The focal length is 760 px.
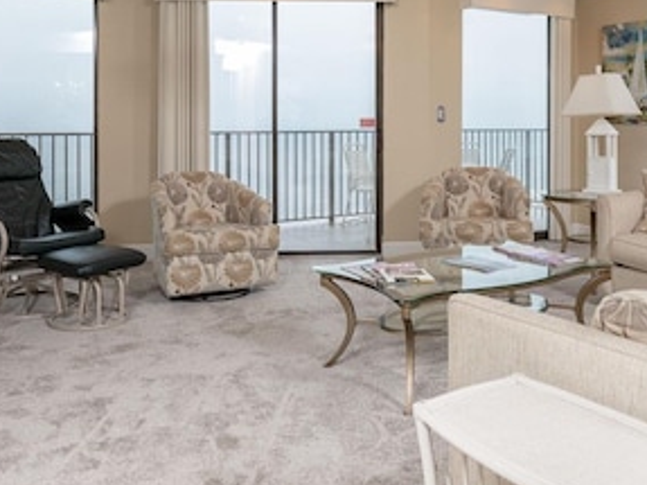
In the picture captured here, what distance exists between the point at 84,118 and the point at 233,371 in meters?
3.47

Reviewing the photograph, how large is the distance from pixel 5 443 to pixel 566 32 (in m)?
6.21

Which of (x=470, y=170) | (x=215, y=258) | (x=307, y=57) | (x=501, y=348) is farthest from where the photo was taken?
(x=307, y=57)

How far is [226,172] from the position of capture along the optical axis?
7.01 m

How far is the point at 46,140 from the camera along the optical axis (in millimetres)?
6189

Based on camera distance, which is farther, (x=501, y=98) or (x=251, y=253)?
(x=501, y=98)

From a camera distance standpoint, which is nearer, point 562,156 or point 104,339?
point 104,339

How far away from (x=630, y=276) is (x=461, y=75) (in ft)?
8.97

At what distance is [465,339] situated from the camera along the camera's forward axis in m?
1.95

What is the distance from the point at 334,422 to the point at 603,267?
1679 millimetres

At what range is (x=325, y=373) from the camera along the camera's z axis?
3.54 m

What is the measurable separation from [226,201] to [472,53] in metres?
3.12

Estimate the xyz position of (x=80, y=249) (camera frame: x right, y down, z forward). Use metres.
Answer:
(-1.44, 0.03, 4.52)

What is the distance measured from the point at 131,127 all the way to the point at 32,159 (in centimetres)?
129

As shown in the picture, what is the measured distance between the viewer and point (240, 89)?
675 cm

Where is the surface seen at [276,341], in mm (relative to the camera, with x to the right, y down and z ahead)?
(-247, 511, 4049)

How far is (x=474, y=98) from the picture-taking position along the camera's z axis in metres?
7.37

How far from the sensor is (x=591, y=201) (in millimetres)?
5248

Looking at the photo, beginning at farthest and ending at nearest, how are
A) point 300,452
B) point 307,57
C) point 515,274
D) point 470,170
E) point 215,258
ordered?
1. point 307,57
2. point 470,170
3. point 215,258
4. point 515,274
5. point 300,452

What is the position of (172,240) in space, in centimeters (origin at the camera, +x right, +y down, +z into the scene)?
(-95, -2, 482)

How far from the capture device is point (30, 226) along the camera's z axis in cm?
493

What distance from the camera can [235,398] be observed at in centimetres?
323

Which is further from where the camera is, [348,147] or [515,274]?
[348,147]
